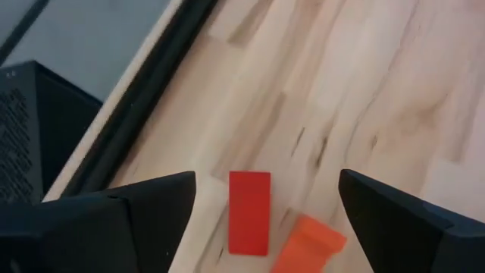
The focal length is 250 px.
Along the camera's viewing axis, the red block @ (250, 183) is 170 millimeters out.
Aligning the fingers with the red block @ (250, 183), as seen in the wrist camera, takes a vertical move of 31 millimeters down.
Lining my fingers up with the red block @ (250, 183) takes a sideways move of 7 millimeters to the left.
